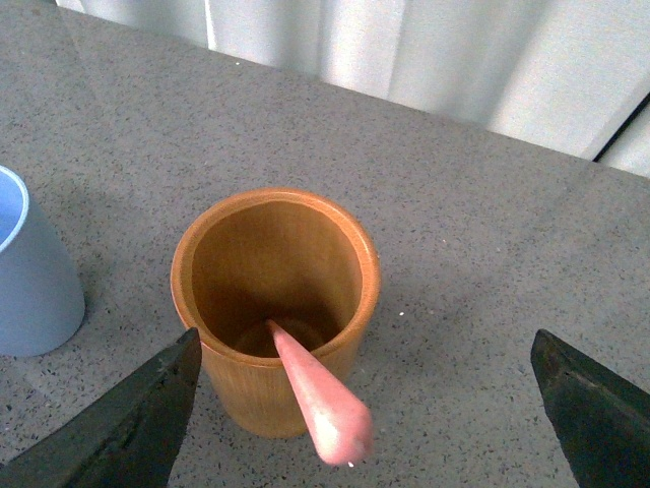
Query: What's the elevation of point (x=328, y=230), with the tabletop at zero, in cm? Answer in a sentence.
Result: Its height is 11.6cm.
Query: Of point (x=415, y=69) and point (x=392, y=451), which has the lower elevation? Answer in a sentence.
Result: It's point (x=392, y=451).
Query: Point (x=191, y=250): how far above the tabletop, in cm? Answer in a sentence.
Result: Its height is 12.0cm.
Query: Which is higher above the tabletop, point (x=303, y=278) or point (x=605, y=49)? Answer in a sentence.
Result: It's point (x=605, y=49).
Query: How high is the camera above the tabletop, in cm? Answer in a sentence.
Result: The camera is at 25.3cm.
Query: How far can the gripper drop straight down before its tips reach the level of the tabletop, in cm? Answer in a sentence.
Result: The drop is 16.0cm.
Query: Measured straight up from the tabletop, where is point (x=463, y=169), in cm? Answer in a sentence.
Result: It's 0.0cm up.
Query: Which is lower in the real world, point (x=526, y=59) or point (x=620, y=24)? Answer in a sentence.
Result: It's point (x=526, y=59).
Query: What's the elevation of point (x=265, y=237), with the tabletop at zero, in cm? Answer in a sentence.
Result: Its height is 10.1cm.
